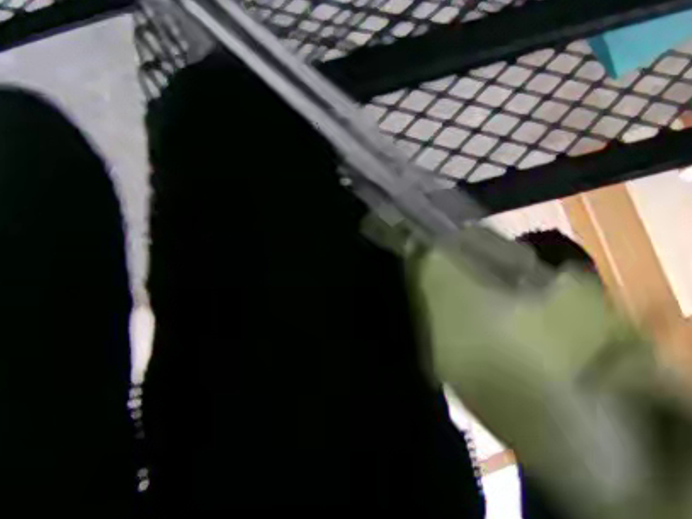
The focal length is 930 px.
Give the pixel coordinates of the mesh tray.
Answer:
[490, 58]

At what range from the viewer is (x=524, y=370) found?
0.291 feet

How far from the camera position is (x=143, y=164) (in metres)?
0.320

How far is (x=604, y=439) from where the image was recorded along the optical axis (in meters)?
0.086

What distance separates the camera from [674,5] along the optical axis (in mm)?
87

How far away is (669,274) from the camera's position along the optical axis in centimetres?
34.6

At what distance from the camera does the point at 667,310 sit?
13.42 inches

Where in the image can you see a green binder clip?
(592, 417)

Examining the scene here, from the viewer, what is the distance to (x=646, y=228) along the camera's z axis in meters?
0.358
